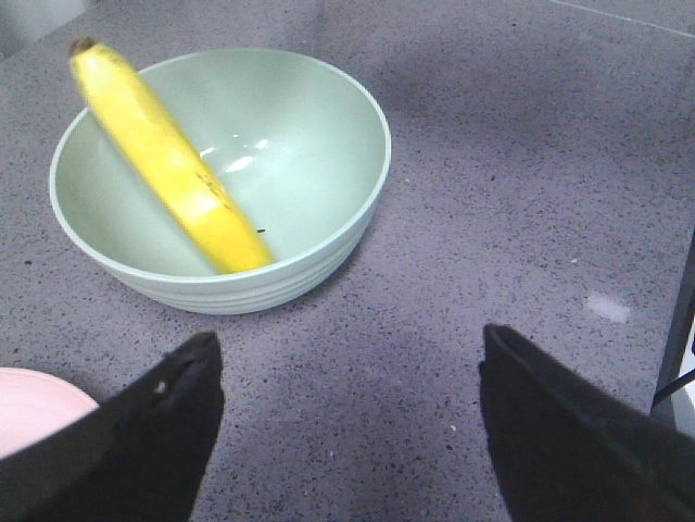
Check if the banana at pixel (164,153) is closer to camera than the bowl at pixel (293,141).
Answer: yes
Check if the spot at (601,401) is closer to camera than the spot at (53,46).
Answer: yes
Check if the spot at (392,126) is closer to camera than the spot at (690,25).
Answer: yes
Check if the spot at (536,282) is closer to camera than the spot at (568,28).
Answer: yes
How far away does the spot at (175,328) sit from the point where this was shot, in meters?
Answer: It's 0.345 m away.
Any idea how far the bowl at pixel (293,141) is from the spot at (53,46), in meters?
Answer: Straight line: 0.308 m.
